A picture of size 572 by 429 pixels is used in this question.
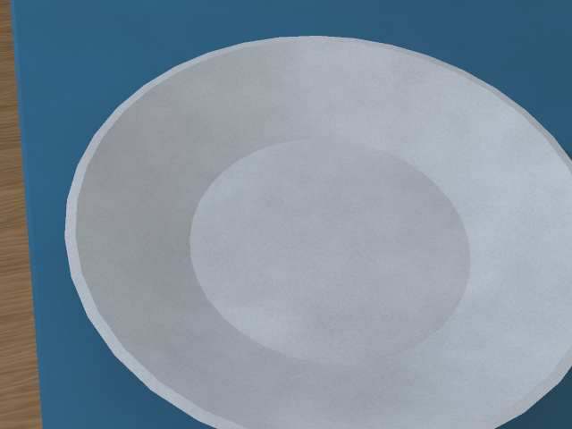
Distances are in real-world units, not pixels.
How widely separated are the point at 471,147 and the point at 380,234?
0.049m

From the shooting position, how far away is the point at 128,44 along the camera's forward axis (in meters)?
0.306

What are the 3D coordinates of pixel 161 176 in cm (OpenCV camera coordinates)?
(-4.1, -1.3, 24.5)

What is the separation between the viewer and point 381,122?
27.1cm

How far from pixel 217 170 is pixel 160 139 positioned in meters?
0.022

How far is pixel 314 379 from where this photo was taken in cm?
20.5

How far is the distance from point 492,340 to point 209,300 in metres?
0.084

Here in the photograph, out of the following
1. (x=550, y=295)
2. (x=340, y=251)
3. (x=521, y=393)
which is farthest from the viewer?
(x=340, y=251)

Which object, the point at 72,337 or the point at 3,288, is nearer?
the point at 72,337

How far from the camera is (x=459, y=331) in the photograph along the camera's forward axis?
21.9 cm

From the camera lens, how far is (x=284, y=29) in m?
0.318

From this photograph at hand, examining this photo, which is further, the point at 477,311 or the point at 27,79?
the point at 27,79

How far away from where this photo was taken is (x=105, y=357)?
0.214 m

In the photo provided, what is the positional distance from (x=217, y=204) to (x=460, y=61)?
0.130 metres

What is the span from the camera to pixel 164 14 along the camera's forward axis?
0.320 meters

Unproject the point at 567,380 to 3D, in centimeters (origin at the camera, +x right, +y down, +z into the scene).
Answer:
(8.3, 4.9, 21.8)

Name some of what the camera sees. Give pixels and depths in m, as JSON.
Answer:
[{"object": "plate", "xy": [327, 240], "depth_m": 0.241}]

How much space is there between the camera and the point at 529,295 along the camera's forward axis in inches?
8.65
